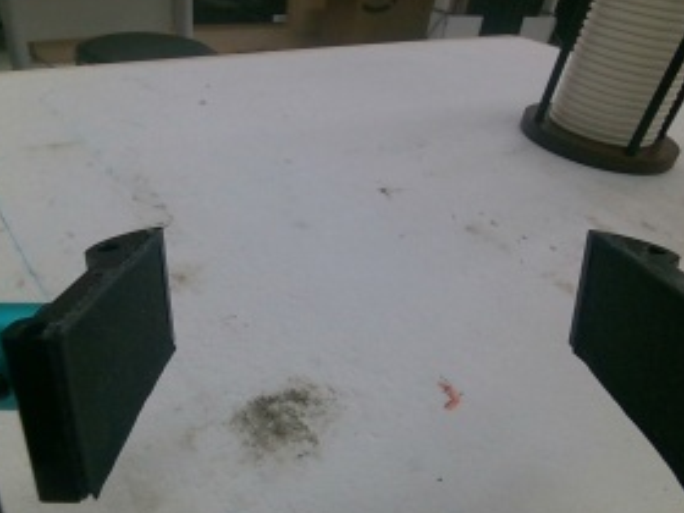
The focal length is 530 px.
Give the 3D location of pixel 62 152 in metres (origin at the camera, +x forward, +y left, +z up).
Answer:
(0.273, 0.147, 0.055)

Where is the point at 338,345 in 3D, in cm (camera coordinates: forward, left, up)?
(18.4, 0.1, -3.1)

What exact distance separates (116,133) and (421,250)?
19.0 cm

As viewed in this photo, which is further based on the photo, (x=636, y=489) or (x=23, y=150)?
(x=23, y=150)

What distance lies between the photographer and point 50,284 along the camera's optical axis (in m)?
0.188

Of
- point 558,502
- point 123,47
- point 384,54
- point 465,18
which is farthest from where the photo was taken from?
point 465,18

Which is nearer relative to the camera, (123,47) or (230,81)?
(230,81)

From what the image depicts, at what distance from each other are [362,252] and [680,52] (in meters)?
0.236

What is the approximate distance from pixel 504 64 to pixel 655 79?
0.259 metres

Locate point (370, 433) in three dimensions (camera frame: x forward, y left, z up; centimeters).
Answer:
(15.6, -0.8, -5.2)

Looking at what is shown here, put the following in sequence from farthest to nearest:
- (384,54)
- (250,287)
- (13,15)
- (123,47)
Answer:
(13,15) > (123,47) > (384,54) > (250,287)

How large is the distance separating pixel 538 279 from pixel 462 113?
0.214m

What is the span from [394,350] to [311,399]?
3.8 cm

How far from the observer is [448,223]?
0.872ft

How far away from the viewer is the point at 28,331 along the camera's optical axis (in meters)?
0.066

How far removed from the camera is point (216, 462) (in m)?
0.141

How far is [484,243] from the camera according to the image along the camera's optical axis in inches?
10.00

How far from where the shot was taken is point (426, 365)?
0.182 metres

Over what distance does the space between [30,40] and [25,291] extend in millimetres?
1889

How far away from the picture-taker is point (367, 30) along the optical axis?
255.8 cm

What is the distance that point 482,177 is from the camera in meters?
0.318

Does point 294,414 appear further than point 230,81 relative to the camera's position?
No

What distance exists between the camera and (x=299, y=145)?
1.053 feet
